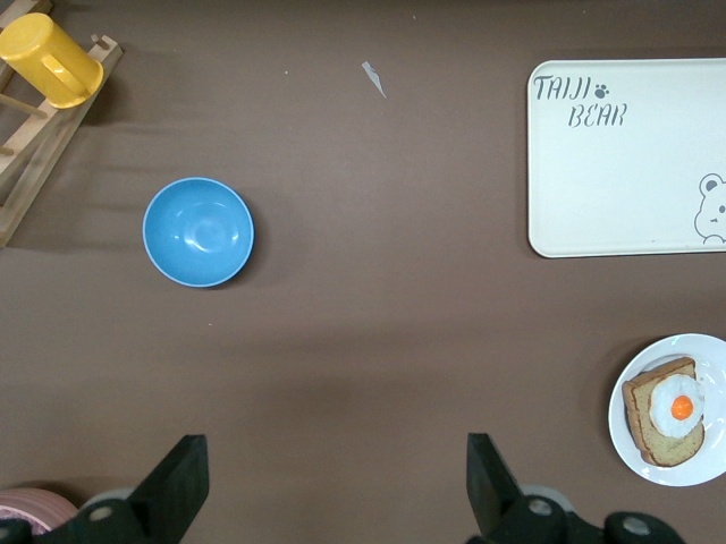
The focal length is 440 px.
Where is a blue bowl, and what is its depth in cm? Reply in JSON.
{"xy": [197, 221], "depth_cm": 57.4}
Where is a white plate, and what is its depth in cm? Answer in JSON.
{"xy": [707, 350], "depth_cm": 61.7}
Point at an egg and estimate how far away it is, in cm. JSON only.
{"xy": [676, 397], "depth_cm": 60.7}
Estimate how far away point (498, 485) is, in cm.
11.5
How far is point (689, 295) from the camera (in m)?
0.63
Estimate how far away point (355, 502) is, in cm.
63.2
